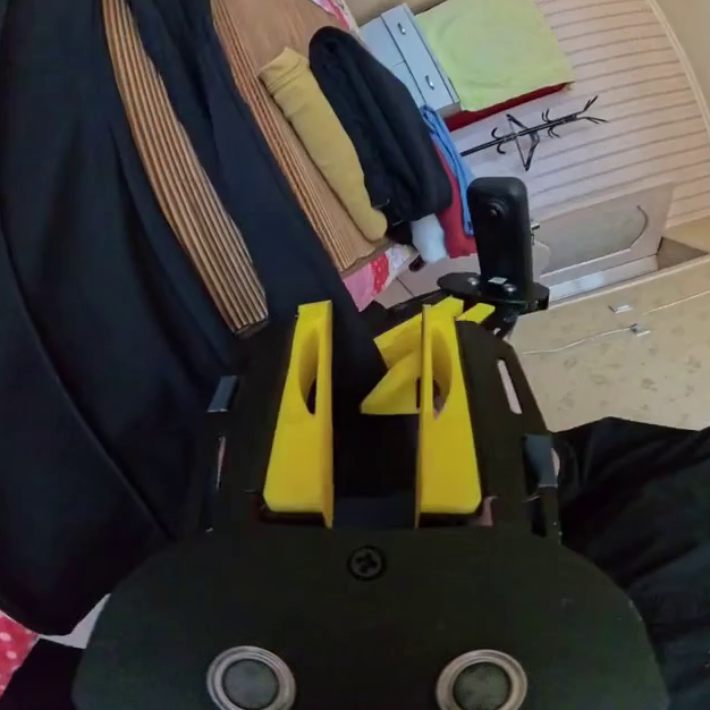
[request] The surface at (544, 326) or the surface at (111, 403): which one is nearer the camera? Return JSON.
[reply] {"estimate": "surface at (111, 403)"}
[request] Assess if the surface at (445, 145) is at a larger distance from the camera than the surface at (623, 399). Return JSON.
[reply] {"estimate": false}
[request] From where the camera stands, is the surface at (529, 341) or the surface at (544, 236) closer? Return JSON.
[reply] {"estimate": "surface at (529, 341)"}
